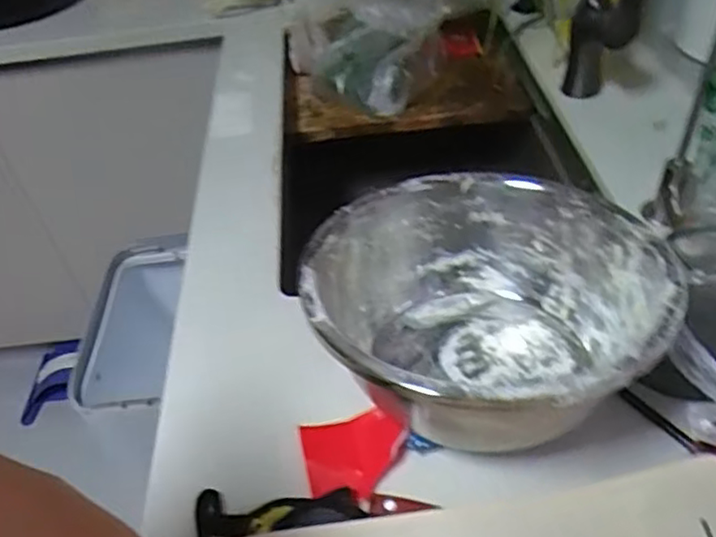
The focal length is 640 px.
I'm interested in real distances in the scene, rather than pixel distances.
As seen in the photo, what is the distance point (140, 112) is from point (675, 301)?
3.514ft

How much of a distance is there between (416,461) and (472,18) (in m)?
0.752

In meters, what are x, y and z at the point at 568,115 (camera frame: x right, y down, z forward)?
(0.269, -0.195, 0.816)

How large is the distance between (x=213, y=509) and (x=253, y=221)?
31.9cm

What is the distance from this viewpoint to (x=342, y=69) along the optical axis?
0.918 meters

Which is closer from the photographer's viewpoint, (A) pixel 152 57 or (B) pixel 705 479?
(B) pixel 705 479

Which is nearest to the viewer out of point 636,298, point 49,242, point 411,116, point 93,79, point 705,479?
point 705,479

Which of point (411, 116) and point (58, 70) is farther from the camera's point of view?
point (58, 70)

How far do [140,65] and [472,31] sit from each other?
58.8cm

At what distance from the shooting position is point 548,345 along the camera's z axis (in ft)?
1.696

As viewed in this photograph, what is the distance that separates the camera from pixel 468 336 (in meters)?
0.530

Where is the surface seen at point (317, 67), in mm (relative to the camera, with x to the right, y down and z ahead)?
(-61, -301, 958)

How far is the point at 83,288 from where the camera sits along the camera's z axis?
1.695m

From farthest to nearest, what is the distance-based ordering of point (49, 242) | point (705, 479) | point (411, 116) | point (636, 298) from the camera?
point (49, 242) → point (411, 116) → point (636, 298) → point (705, 479)

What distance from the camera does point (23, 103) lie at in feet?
3.902

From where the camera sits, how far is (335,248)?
49.8cm

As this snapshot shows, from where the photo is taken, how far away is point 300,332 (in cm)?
59.0

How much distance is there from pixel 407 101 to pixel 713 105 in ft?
1.430

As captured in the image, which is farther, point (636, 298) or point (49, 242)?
point (49, 242)

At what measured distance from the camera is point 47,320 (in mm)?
1771

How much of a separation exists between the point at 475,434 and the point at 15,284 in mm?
1573

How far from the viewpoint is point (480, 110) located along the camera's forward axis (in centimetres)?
90.2

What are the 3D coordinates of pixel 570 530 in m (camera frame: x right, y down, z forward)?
(0.136, 0.168, 0.410)
